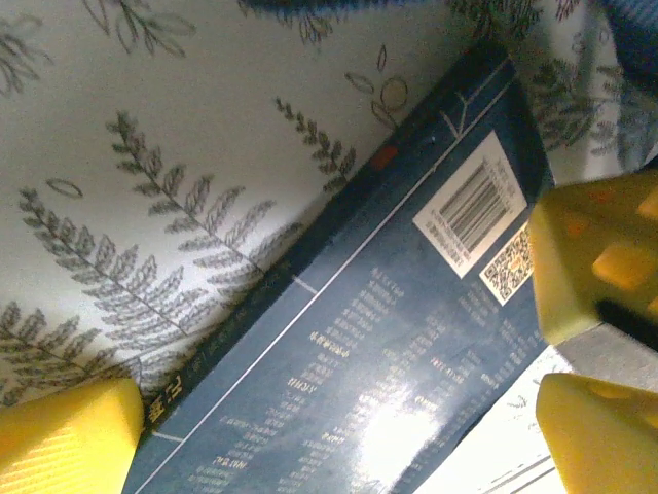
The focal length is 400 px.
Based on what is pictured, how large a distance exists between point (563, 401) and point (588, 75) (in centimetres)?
9.4

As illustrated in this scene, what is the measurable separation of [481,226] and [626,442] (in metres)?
0.060

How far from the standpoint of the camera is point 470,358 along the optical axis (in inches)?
5.53

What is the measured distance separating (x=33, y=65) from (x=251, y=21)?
0.112ft

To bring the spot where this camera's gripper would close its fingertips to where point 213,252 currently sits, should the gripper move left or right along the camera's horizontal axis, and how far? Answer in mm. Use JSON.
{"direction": "left", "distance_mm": 28}

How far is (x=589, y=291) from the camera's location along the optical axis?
89 millimetres

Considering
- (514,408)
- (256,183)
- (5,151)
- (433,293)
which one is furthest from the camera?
(514,408)

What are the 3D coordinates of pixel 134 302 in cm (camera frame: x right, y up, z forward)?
(-4.2, -1.1, 8.4)

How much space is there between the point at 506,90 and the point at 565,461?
85 millimetres

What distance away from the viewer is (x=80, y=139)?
6.6 cm

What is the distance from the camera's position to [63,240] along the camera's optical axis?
7.2 centimetres

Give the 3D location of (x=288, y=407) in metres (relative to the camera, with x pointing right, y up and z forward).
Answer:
(-0.012, -0.044, 0.110)

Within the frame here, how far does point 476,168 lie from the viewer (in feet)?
0.334

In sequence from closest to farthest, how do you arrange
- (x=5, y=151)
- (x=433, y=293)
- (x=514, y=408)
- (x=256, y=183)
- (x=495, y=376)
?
(x=5, y=151) < (x=256, y=183) < (x=433, y=293) < (x=495, y=376) < (x=514, y=408)

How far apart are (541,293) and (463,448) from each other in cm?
14.0

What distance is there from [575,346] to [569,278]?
0.019 m

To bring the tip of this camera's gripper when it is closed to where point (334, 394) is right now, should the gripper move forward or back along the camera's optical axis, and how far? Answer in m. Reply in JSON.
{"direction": "forward", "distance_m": 0.022}

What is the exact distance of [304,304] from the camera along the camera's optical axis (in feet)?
0.316

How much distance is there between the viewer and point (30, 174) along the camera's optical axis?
0.065 m

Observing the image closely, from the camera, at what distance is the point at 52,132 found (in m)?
0.064

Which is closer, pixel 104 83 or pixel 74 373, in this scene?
pixel 104 83

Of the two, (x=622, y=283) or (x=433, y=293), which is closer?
(x=622, y=283)

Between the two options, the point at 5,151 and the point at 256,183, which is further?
the point at 256,183

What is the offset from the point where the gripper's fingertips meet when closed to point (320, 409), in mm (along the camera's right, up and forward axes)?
(-5, -13, 22)

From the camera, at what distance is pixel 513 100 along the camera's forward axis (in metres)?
0.098

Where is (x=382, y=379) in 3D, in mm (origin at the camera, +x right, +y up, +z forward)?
(15, -40, 123)

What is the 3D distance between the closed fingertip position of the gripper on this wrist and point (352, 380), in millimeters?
24
